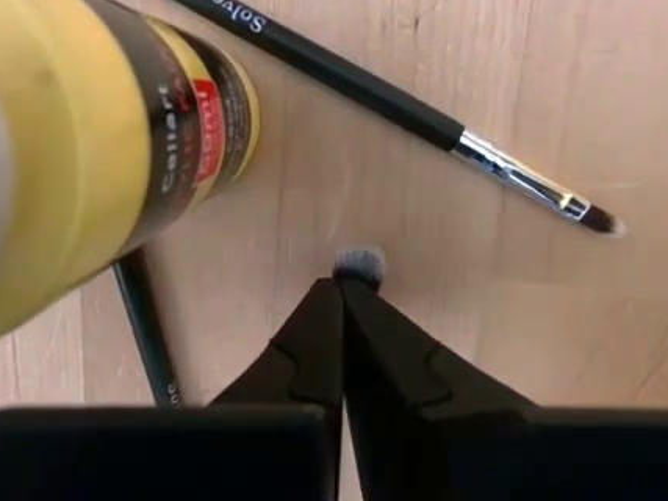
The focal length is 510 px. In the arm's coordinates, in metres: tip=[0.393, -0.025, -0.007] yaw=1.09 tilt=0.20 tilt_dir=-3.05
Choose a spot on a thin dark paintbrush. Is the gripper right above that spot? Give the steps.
Thin dark paintbrush: pixel (329, 77)
Where the gripper would land: (344, 293)
Offset right in the picture: about -0.004 m
Offset up in the picture: about 0.046 m
Picture right, in the arm's axes = (cos(yaw), sin(yaw)) = (cos(1.09), sin(1.09)) = (0.462, 0.887)
Picture up, in the arm's axes = (-sin(yaw), cos(yaw)) = (-0.887, 0.462)
Move = offset right * picture right + offset up * picture up = -0.004 * (0.462, 0.887) + 0.046 * (-0.887, 0.462) = (-0.043, 0.018) m
Target = tip + move = (0.393, -0.025) + (-0.043, 0.018) = (0.350, -0.007) m
Distance to move = sqrt((-0.043)^2 + 0.018^2) = 0.047 m
Lined up (within 0.02 m)? 0.047 >= 0.02, so no
